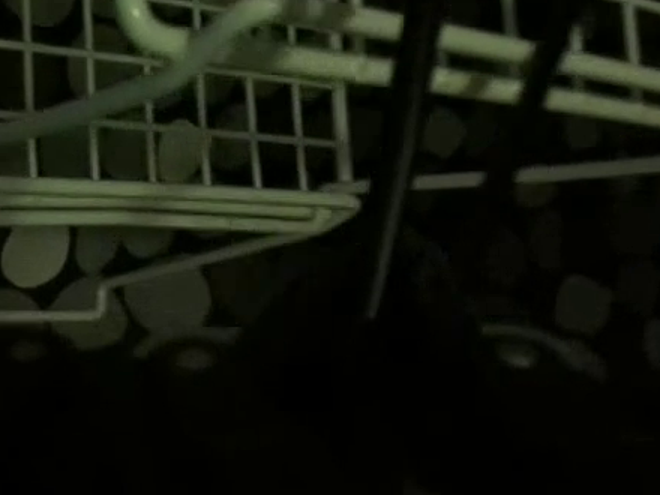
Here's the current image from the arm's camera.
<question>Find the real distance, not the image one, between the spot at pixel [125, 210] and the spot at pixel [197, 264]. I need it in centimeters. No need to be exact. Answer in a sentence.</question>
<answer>The distance from the spot at pixel [125, 210] to the spot at pixel [197, 264] is 23 cm.</answer>
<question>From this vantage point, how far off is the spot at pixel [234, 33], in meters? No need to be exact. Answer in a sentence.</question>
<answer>The depth of the spot at pixel [234, 33] is 0.20 m.</answer>
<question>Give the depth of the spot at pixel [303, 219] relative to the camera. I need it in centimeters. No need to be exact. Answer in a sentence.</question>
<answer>Measured from the camera, the spot at pixel [303, 219] is 49 cm away.</answer>
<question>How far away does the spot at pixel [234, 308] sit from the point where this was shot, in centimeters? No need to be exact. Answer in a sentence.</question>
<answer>The camera sees the spot at pixel [234, 308] at a depth of 66 cm.</answer>
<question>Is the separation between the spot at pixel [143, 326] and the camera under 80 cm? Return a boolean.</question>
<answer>True</answer>
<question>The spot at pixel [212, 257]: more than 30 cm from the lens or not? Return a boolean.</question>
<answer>True</answer>
